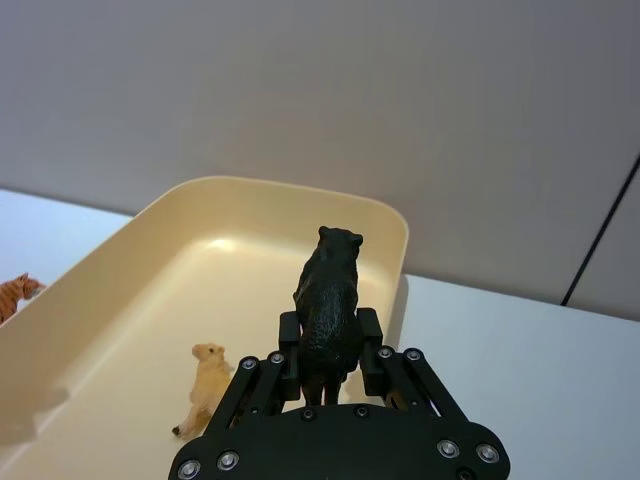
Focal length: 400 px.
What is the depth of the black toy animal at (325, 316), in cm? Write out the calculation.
Real size ~ 2.4 cm
Opposite edges: (297, 316), (355, 316)
Size in the image = 355 - 297 = 58 px
Depth = focal length * real size / size in the image = 400 * 2.4 / 58 = 16.6 cm
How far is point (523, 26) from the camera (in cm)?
25.1
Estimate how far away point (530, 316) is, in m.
0.366
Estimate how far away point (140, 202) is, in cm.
49.1
